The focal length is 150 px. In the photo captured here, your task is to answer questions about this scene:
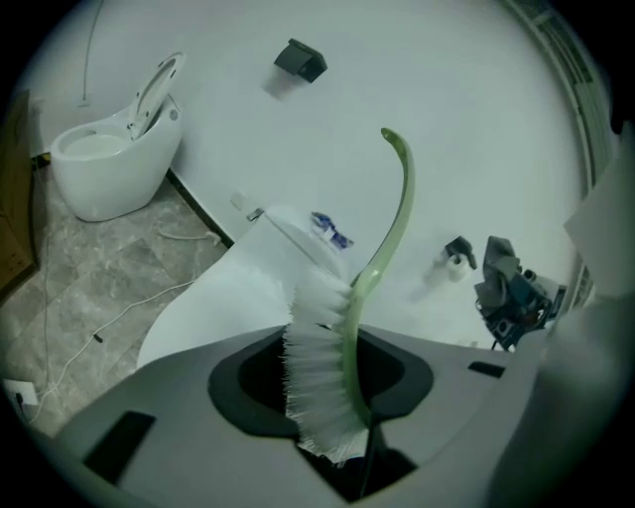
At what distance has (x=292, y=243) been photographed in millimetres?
466

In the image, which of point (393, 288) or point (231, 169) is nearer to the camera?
point (231, 169)

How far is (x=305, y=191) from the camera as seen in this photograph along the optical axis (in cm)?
66.9

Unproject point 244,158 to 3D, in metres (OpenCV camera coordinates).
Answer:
(-0.363, -0.480, 0.643)

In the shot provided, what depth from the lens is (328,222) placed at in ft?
1.708

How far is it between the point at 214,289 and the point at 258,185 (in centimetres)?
55.5

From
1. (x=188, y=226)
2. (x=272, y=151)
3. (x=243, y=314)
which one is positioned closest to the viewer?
(x=243, y=314)

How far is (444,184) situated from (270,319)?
34.73 inches

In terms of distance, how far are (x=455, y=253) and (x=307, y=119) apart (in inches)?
36.17

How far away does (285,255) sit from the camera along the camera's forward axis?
1.591ft

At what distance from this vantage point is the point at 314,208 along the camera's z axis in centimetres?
69.9

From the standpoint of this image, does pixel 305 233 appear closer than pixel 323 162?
Yes

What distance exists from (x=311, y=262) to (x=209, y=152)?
0.864 meters

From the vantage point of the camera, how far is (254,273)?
0.504 metres

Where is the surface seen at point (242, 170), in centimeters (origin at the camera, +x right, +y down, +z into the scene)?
(-38.3, -43.1, 67.5)

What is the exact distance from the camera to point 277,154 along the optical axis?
0.609m

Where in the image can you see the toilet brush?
(322, 373)

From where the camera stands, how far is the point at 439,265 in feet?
2.242
